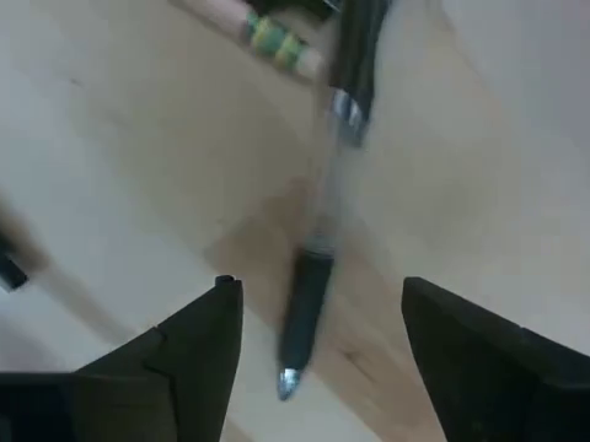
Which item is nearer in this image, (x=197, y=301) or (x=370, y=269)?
(x=197, y=301)

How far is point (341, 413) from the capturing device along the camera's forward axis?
141mm

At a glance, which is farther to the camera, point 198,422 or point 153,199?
point 153,199

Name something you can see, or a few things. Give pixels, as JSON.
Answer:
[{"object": "clear-barrelled pen", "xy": [310, 308]}]

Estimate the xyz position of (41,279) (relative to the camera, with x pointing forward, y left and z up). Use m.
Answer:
(0.118, 0.077, -0.018)

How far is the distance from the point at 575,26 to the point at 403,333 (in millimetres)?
97

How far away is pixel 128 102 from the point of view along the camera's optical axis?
10.2 cm

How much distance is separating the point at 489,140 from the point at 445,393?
0.220 feet

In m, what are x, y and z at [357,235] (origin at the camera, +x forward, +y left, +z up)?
(0.118, -0.018, -0.004)

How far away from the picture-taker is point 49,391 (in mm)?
34

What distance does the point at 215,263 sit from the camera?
4.67 inches

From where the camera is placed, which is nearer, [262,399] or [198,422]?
[198,422]

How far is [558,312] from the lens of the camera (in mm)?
130

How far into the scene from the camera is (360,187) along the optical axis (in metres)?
0.113

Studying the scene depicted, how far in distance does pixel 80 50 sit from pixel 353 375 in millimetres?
125

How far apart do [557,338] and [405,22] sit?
0.113 meters

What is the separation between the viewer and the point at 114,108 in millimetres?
102

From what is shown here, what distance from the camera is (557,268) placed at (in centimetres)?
12.5
